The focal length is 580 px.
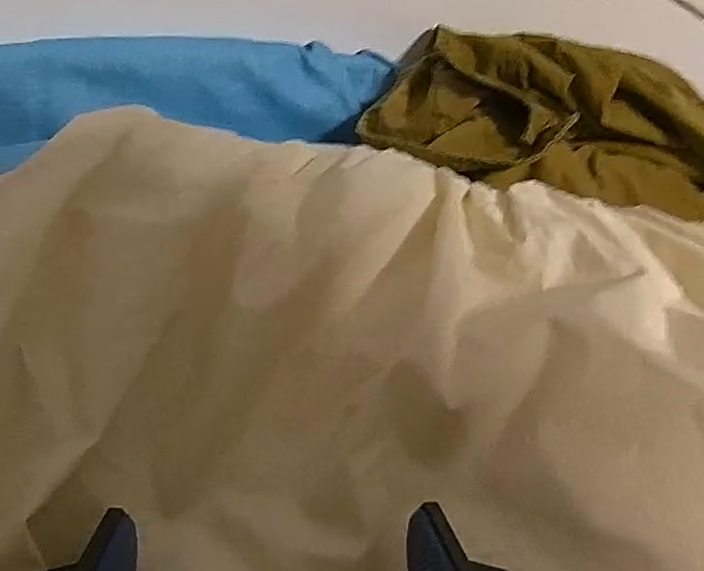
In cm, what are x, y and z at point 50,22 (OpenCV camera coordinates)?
(-16.9, -16.5, 28.1)

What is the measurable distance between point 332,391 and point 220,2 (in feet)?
0.937

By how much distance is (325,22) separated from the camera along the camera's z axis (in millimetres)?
354

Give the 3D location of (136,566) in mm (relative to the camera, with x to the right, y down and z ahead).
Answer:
(-40, 53, 93)

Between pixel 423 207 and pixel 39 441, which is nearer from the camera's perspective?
pixel 39 441

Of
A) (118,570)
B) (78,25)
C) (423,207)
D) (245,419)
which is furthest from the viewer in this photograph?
(78,25)

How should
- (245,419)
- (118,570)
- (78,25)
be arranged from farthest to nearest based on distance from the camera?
1. (78,25)
2. (245,419)
3. (118,570)

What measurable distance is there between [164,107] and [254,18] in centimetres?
8.3

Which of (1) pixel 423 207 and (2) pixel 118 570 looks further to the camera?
(1) pixel 423 207

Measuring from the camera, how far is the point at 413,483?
0.380 ft

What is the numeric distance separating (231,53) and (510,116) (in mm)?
171

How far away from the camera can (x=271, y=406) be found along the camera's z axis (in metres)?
0.125

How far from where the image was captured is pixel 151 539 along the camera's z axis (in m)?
0.098

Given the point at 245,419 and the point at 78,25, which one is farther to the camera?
the point at 78,25

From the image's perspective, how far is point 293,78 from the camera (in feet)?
1.154

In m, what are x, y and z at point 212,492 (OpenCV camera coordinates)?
(-0.028, 0.042, 0.108)

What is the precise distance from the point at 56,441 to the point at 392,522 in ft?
0.234

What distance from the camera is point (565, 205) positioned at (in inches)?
8.63

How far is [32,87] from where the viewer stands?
28.2 cm

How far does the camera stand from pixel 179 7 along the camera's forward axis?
0.311 m

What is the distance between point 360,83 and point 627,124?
0.181 m

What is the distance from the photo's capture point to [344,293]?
0.501ft

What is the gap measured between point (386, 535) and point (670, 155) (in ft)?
1.213
